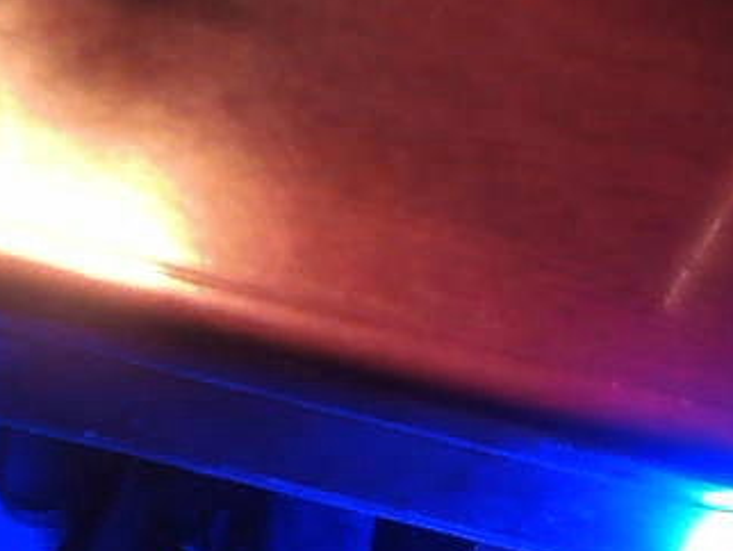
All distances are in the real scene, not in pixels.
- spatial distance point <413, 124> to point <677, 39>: 0.11 metres
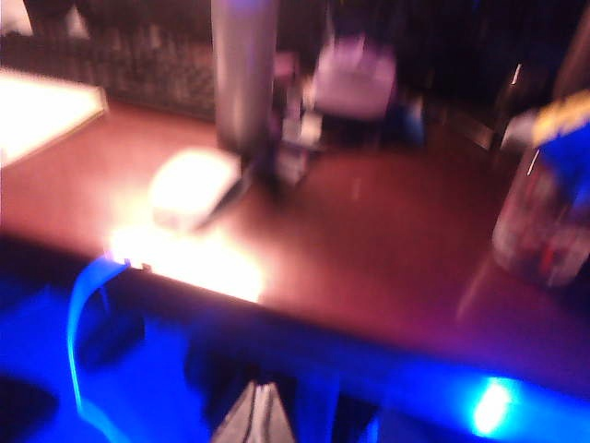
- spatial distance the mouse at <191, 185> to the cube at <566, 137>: 0.31 metres
